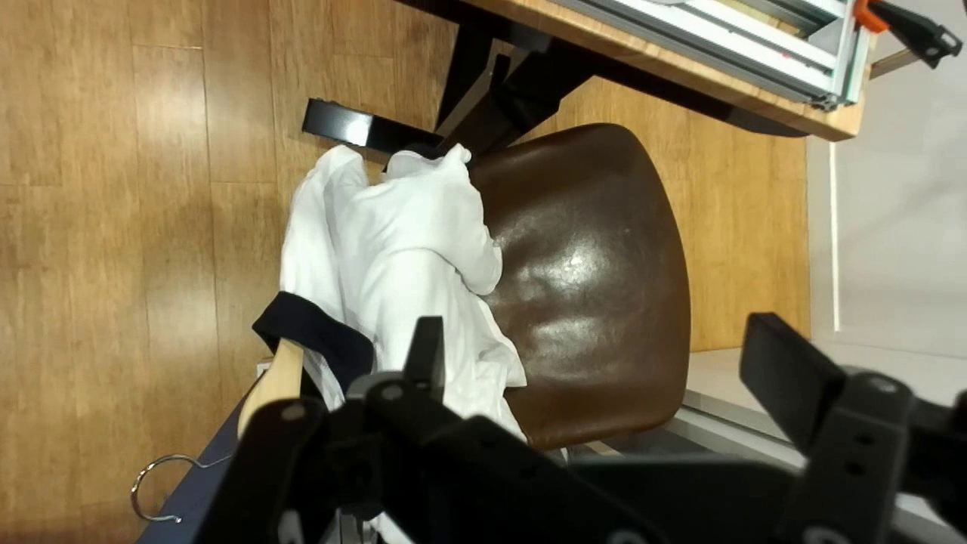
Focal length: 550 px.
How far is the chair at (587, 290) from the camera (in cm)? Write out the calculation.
Physical span ≈ 54.3 cm
Edges: (555, 132), (617, 435)
Span in pixels = sqrt((617 - 555)^2 + (435 - 132)^2) = 309 px
Depth = focal length * physical span / span in pixels = 550 * 54.3 / 309 = 96.7 cm
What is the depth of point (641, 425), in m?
1.001
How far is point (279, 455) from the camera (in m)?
0.095
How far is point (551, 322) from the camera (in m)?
0.955
